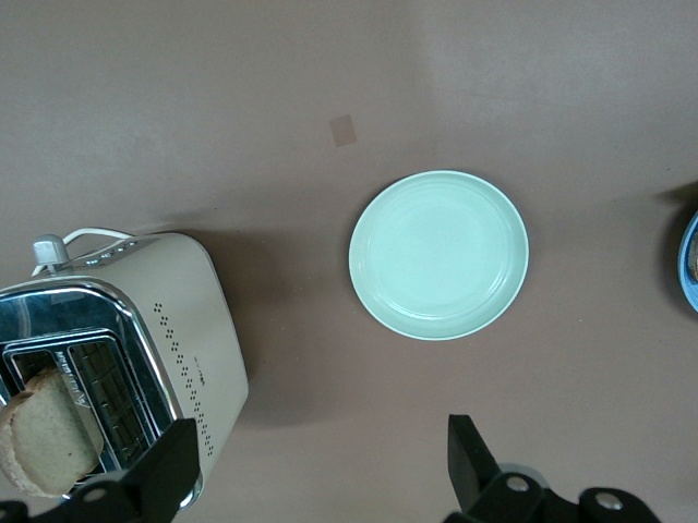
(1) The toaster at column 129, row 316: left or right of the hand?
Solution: Left
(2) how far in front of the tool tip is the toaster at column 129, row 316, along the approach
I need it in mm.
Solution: 176 millimeters
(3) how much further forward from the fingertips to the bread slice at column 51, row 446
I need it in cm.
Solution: 18.6 centimeters
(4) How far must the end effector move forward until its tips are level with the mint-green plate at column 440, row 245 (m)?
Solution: 0.327 meters
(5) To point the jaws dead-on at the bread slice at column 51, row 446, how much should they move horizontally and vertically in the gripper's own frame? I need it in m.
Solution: Left 0.248 meters, down 0.109 meters
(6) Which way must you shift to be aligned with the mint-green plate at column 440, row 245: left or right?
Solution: Right
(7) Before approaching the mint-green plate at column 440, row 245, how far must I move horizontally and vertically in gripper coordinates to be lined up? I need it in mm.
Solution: Right 110 millimeters, up 57 millimeters
